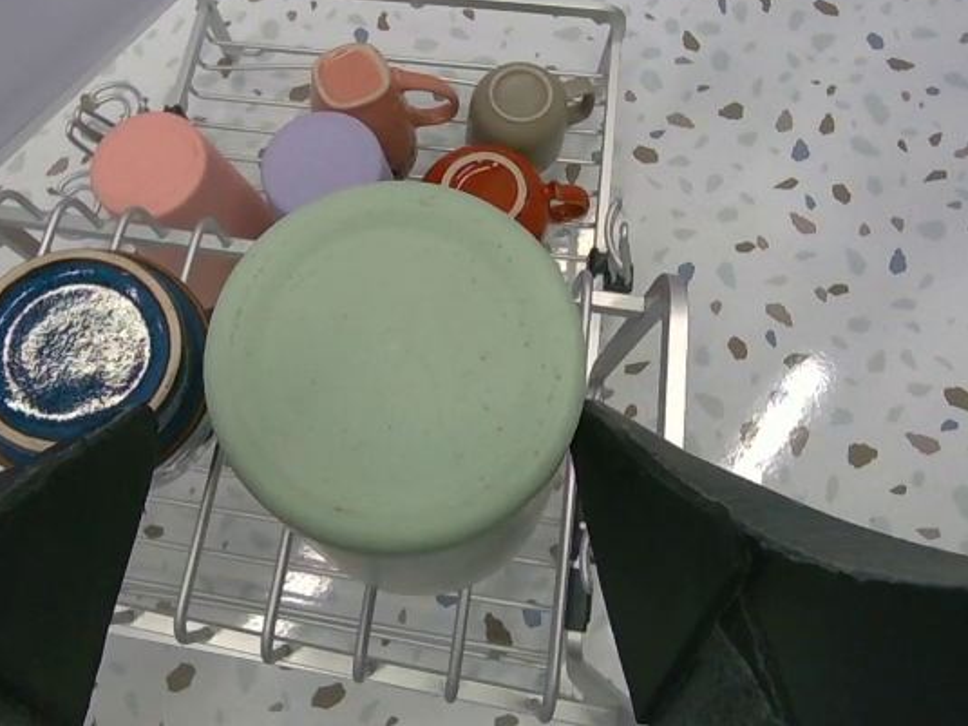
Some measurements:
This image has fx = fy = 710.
[request] How far is the mint-green cup at 391,366 from where the picture was taken? In inches, please.
[reply] 4.5
